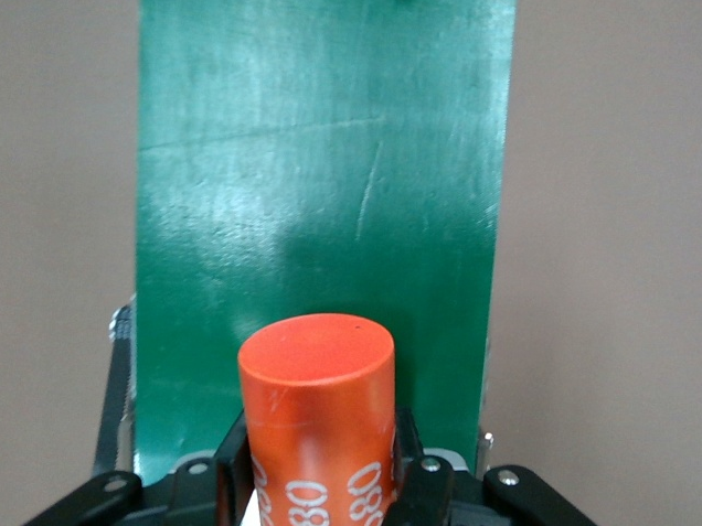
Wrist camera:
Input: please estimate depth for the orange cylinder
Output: The distance from the camera to the orange cylinder is 108 millimetres.
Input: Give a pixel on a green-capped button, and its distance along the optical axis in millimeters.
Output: There isn't a green-capped button in this view.
